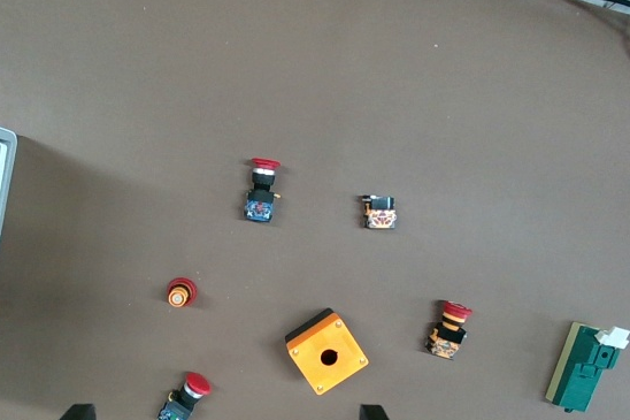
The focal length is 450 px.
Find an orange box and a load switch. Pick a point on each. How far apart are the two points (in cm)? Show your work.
Orange box: pixel (325, 351), depth ~ 56.6 cm
Load switch: pixel (588, 365), depth ~ 61.0 cm
Gap in the image plane ~ 37.0 cm
Depth gap = 61.0 - 56.6 = 4.4 cm
Distance = sqrt(gap in the image plane**2 + depth gap**2) = sqrt(37.0**2 + 4.4**2) = 37.3 cm
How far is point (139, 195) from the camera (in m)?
0.58
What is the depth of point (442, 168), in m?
0.60
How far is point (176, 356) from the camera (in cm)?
61.4
